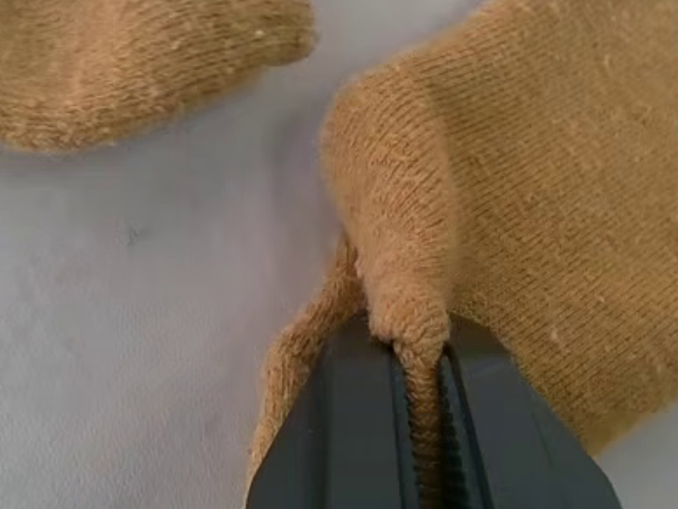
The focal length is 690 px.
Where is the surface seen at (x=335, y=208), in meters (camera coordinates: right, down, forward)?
(-0.001, -0.007, 0.107)

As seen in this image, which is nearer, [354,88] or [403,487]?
[403,487]

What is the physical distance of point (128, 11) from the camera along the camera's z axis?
0.298 ft

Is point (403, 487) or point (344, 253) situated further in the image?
point (344, 253)

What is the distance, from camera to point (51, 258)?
95 mm

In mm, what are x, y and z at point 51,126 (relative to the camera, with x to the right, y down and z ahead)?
(-38, -17, 91)

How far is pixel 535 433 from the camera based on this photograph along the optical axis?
6.8cm

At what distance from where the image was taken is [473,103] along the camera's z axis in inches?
4.25

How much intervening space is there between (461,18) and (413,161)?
0.043 meters

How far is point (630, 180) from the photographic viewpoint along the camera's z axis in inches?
4.33

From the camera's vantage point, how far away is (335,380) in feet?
0.246

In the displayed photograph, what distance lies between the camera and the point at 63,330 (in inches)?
3.68

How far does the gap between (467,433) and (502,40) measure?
2.77 inches

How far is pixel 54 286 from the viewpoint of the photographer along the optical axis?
0.095 m

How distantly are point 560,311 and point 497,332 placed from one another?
0.010 m

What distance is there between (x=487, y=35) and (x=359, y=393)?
0.068 meters

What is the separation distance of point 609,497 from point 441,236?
0.040 m

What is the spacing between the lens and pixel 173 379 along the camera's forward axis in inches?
3.77

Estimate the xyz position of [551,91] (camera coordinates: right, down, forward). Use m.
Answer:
(0.035, -0.027, 0.113)

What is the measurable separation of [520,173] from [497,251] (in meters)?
0.014

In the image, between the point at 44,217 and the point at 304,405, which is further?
the point at 44,217
